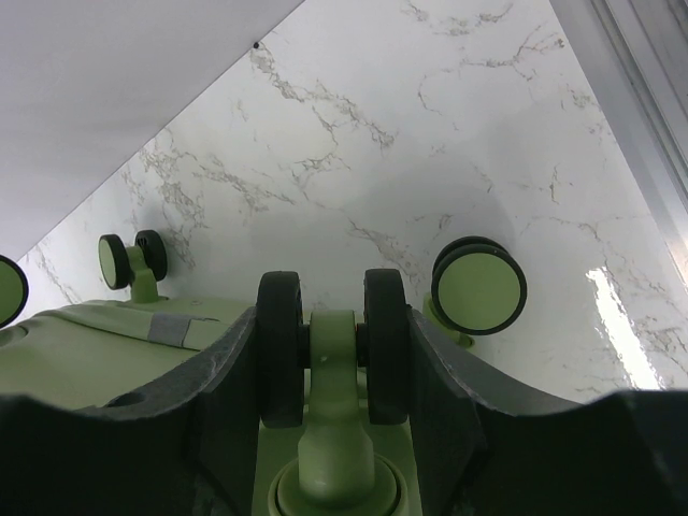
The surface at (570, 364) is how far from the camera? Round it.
11 in from the camera.
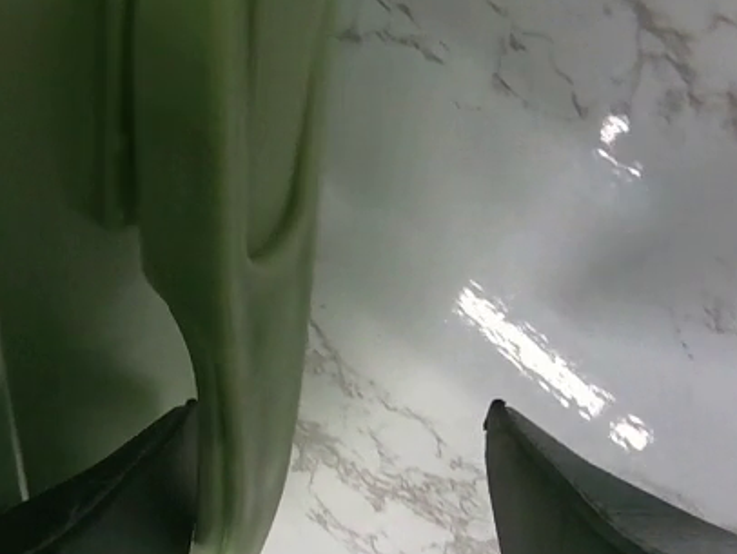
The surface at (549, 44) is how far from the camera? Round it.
5 in from the camera.
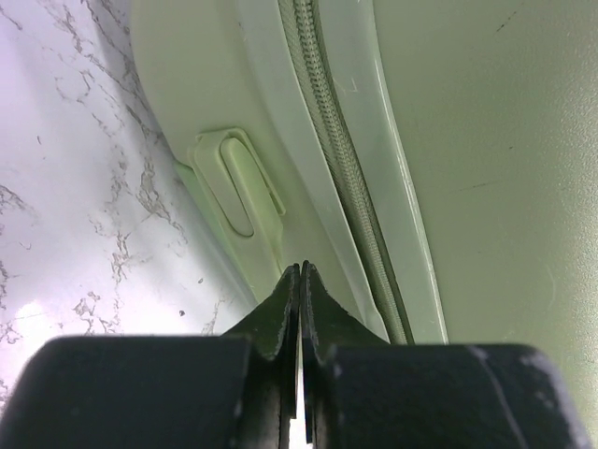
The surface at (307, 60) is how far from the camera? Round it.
4 in from the camera.
